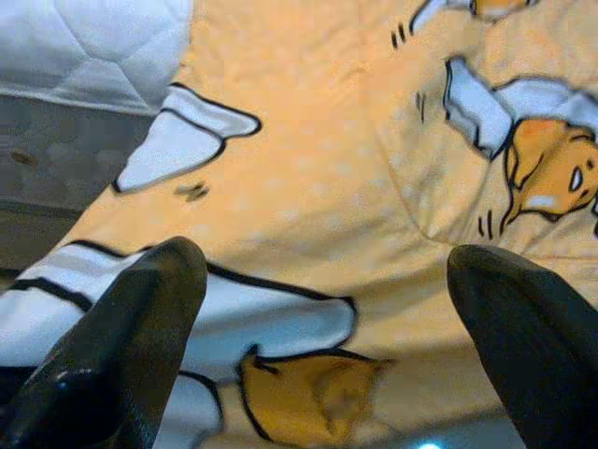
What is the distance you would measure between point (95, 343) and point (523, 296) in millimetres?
77

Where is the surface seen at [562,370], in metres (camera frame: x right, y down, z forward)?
(0.045, 0.026, 0.064)

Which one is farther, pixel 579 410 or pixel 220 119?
pixel 220 119

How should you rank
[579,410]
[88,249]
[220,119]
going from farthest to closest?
1. [220,119]
2. [88,249]
3. [579,410]

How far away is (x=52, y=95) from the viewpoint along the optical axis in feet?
1.494

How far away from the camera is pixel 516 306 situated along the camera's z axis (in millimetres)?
75

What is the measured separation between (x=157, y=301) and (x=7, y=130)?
578 mm

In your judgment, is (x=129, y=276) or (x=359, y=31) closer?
(x=129, y=276)

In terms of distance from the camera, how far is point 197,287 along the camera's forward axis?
10.0 cm

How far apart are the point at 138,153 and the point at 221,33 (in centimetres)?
20.3

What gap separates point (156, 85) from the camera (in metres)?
0.432

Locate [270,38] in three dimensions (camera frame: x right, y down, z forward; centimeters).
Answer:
(-3.1, -19.8, 40.9)

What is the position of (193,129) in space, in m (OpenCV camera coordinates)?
(-0.092, -0.080, 0.332)

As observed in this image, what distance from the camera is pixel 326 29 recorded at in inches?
15.81

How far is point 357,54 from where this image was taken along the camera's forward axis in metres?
0.381

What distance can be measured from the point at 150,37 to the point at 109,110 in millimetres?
101

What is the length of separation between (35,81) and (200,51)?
0.209 meters

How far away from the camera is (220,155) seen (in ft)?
0.978

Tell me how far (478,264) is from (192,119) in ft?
1.014

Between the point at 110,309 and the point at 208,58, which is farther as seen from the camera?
the point at 208,58

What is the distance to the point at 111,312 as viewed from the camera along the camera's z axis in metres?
0.066

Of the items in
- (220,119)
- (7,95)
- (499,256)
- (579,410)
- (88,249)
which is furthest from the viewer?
(7,95)

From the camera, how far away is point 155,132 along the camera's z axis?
323 mm
